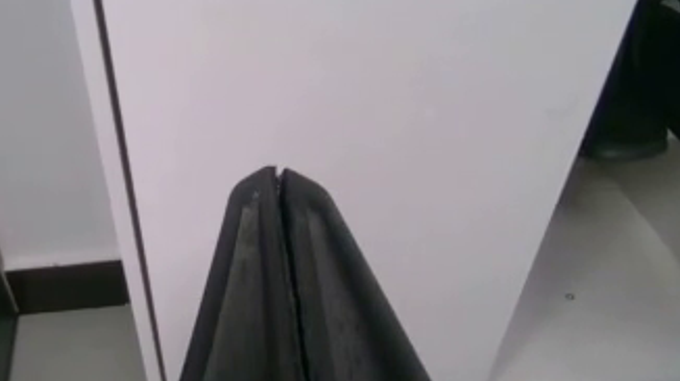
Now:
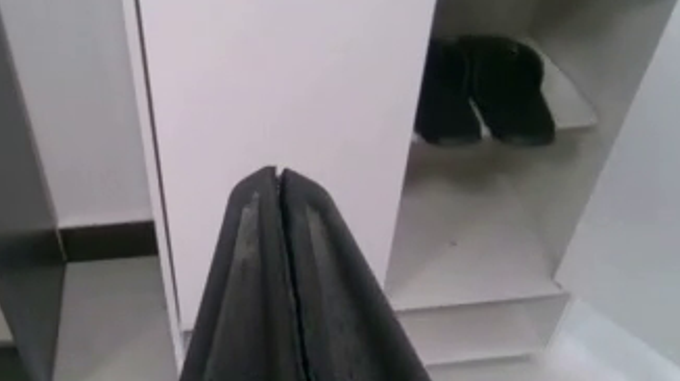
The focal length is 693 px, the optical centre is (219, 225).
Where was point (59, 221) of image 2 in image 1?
[5, 262]
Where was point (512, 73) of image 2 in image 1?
out of view
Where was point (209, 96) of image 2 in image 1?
[223, 79]
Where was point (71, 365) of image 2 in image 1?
out of view
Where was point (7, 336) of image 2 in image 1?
out of view
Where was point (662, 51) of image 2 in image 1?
out of view
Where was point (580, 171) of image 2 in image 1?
out of view
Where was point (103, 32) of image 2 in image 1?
out of view
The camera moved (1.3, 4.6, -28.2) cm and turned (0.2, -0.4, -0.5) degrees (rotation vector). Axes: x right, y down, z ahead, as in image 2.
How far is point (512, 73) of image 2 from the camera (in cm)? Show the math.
Same point in image 1: out of view, so can't triangulate
Depth ≈ 76.3 cm
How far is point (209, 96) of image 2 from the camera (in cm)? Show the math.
Same point in image 1: (223, 79)
Lens distortion: small
With the camera's turn undone = (223, 79) rotated by (-0.2, 0.4, 0.5) degrees = (229, 82)
Parallax in x = 229 - 209 = 20 px
Pixels from centre = 229 - 219 = 10 px
Depth = (focal length · move right - pixels from centre · move ahead) / parallax = (693 · 1.3 - 10 · (-28.2)) / 20 = (900.9 - (-282)) / 20 = 1182.9 / 20 = 59.1 cm
